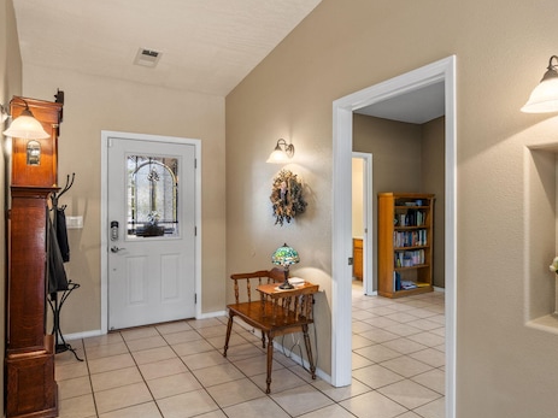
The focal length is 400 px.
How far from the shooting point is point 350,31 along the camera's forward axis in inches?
112

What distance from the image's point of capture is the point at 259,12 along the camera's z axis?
3.33 meters

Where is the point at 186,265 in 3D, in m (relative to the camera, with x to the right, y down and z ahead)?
(-1.08, 0.67, 4.77)

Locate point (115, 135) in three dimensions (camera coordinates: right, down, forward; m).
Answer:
(-1.71, -0.77, 4.37)

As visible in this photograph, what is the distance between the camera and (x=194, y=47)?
3.85m

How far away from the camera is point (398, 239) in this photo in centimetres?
584

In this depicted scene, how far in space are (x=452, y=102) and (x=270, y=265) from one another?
2.42 m

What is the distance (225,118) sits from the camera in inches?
195

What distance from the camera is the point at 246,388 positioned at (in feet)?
9.75

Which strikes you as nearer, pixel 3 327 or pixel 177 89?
pixel 3 327

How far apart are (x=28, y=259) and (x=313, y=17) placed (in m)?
2.74

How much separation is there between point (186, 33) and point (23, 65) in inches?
65.6

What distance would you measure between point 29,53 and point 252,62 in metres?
2.02

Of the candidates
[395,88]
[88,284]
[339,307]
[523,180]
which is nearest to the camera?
[523,180]

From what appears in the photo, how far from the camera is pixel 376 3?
8.47 ft

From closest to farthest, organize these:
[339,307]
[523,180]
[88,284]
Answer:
[523,180], [339,307], [88,284]

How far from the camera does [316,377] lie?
3.10m

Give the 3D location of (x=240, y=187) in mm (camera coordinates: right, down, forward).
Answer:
(-427, -245, 4570)

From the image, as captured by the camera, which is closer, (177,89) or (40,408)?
(40,408)

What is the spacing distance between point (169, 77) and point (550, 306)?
13.4 feet

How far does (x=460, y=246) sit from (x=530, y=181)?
47cm

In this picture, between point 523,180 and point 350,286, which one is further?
point 350,286

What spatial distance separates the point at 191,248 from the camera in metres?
4.78
